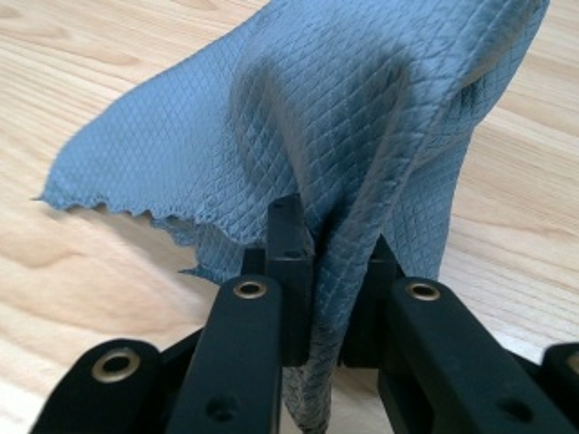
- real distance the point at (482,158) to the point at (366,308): 12.2 centimetres
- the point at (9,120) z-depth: 17.9 centimetres
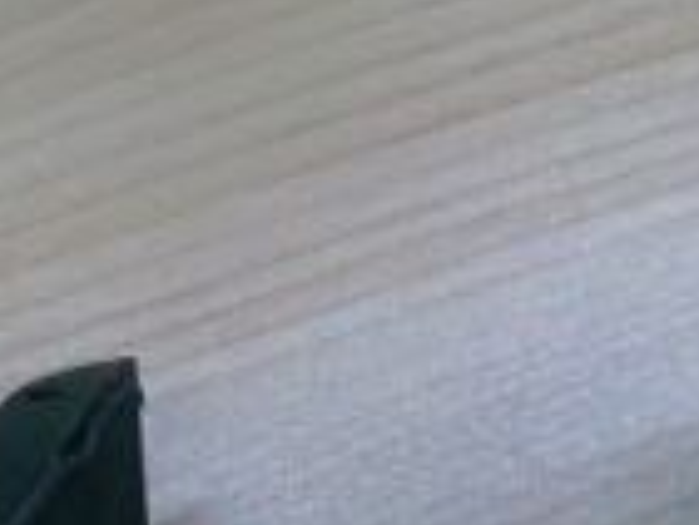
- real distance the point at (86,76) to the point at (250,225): 3.3 centimetres
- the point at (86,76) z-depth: 14.4 centimetres
